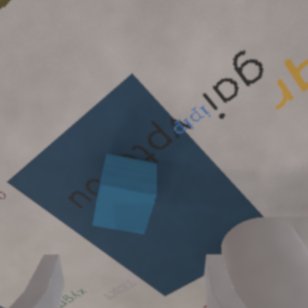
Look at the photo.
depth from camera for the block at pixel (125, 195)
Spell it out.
Seventeen centimetres.
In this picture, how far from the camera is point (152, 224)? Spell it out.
Twenty-two centimetres.
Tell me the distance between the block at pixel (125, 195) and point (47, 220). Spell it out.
Seven centimetres.
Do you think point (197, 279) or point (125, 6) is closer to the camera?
Point (125, 6).
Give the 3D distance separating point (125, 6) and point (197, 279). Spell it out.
Eighteen centimetres.
